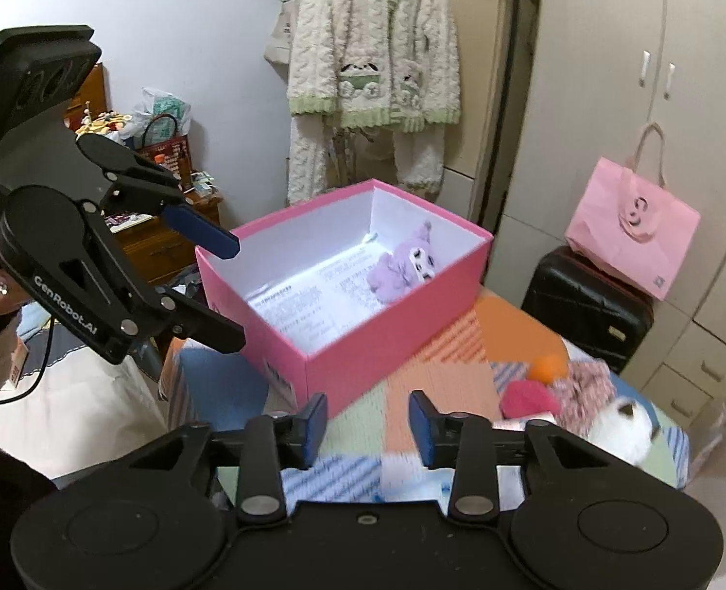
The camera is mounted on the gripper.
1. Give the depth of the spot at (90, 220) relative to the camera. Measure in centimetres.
12.6cm
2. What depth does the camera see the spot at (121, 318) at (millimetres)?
113mm
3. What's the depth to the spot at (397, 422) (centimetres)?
33.3cm
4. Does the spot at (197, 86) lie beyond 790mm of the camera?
Yes
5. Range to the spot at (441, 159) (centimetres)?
124.1cm
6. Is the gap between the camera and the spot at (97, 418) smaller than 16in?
No
